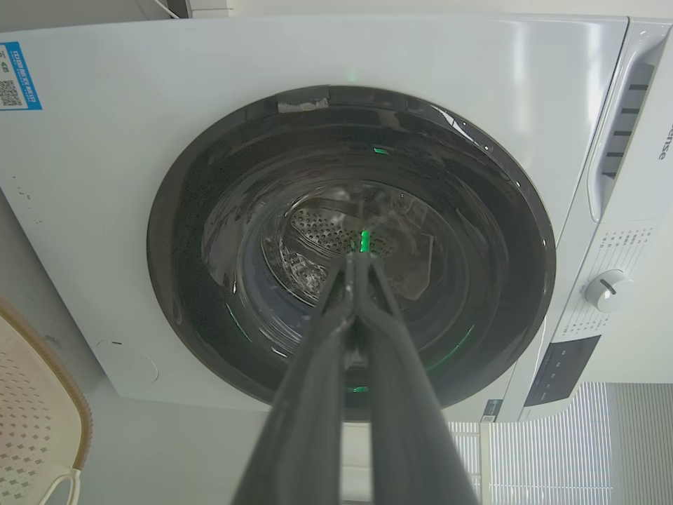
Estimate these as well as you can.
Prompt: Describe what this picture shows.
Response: A gripper points at the closed, dark round door of a white front-loading washing machine, which appears turned on its side in the view, with part of a pale perforated basket at the left edge.

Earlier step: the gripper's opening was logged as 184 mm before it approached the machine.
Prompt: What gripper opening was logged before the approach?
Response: The logged gripper opening was 184 mm.

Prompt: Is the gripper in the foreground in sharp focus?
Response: No, the gripper looks blurry, especially toward the bottom of the photo.

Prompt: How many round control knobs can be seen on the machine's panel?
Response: There is one round control knob on the panel.

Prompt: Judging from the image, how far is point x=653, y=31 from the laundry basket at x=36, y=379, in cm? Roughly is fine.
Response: 78

